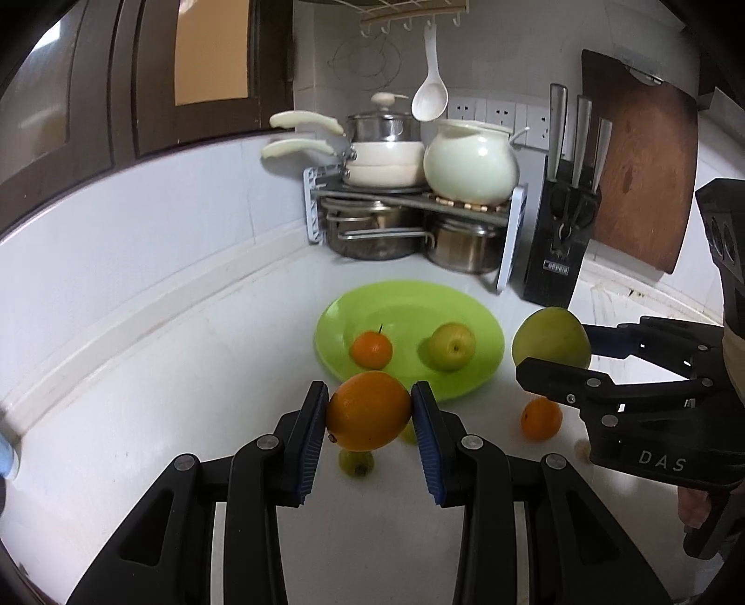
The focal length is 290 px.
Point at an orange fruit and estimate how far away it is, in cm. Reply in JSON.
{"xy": [368, 410], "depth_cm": 10.4}
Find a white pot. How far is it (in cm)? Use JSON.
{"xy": [469, 160], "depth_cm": 33.9}
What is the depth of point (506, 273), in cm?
38.6
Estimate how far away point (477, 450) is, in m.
0.07
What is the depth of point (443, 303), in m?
0.39
